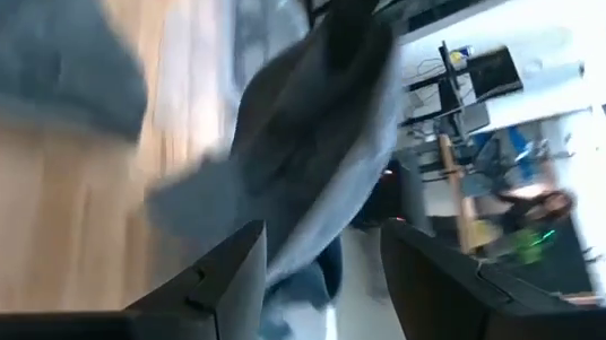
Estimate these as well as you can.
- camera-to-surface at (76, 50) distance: 0.387 m.
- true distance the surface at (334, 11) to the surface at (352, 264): 2.813 m.
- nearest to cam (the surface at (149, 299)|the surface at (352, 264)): The surface at (149, 299).
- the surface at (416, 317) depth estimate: 0.083 m.
